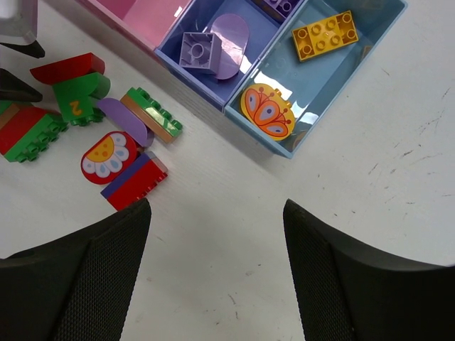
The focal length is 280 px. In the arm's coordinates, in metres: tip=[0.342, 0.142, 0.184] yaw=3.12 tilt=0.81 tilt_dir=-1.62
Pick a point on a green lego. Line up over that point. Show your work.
Green lego: at (78, 95)
Going straight down, the gripper lands at: (217, 176)
Gap right in the image ≈ -0.140 m
Gap up in the image ≈ 0.083 m
Image right, in the arm's axes = (cos(yaw), sin(yaw)) = (cos(3.12), sin(3.12)) = (-1.000, 0.022)
Image up, in the arm's axes = (-sin(yaw), cos(yaw)) = (-0.022, -1.000)
Move = gap right × image right + gap up × image up = -0.140 × (-1.000, 0.022) + 0.083 × (-0.022, -1.000) = (0.138, -0.086) m
Goal = tip + move = (0.342, 0.142) + (0.138, -0.086) = (0.480, 0.056) m
Length of the move = √(0.138² + (-0.086)²) = 0.163 m
Lined up already (within 0.02 m)? 0.163 ≥ 0.02, so no
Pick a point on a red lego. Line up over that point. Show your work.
Red lego: at (60, 71)
Going straight down, the gripper lands at: (217, 176)
Gap right in the image ≈ -0.156 m
Gap up in the image ≈ 0.107 m
Image right, in the arm's axes = (cos(yaw), sin(yaw)) = (cos(3.12), sin(3.12)) = (-1.000, 0.022)
Image up, in the arm's axes = (-sin(yaw), cos(yaw)) = (-0.022, -1.000)
Move = gap right × image right + gap up × image up = -0.156 × (-1.000, 0.022) + 0.107 × (-0.022, -1.000) = (0.154, -0.110) m
Goal = tip + move = (0.342, 0.142) + (0.154, -0.110) = (0.496, 0.032) m
Length of the move = √(0.154² + (-0.110)²) = 0.189 m
Lined up already (within 0.02 m)? 0.189 ≥ 0.02, so no
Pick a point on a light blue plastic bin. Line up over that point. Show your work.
Light blue plastic bin: at (310, 83)
Going straight down, the gripper lands at: (217, 176)
Gap right in the image ≈ 0.102 m
Gap up in the image ≈ 0.106 m
Image right, in the arm's axes = (cos(yaw), sin(yaw)) = (cos(3.12), sin(3.12)) = (-1.000, 0.022)
Image up, in the arm's axes = (-sin(yaw), cos(yaw)) = (-0.022, -1.000)
Move = gap right × image right + gap up × image up = 0.102 × (-1.000, 0.022) + 0.106 × (-0.022, -1.000) = (-0.104, -0.104) m
Goal = tip + move = (0.342, 0.142) + (-0.104, -0.104) = (0.238, 0.038) m
Length of the move = √((-0.104)² + (-0.104)²) = 0.147 m
Lined up already (within 0.02 m)? 0.147 ≥ 0.02, so no
